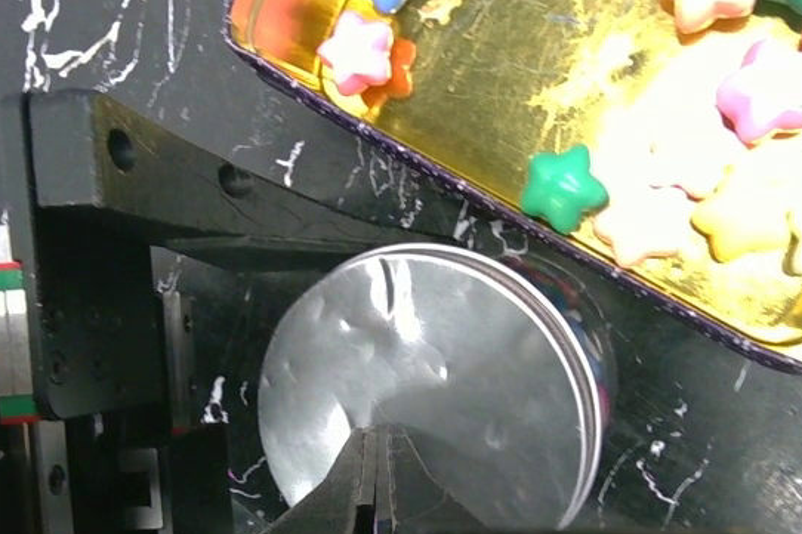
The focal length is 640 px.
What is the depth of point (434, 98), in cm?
19.8
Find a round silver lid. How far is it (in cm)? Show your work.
Location: (419, 345)
Edge pixels: (263, 364), (587, 398)
Size in pixels = sqrt((587 - 263)**2 + (398 - 364)**2) = 326 px
Physical size ~ 7.8 cm
Depth = focal length * physical size / size in pixels = 640 * 7.8 / 326 = 15.3 cm
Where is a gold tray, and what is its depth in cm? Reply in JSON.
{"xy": [540, 71], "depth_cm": 18.5}
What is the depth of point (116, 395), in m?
0.139
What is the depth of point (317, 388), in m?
0.156
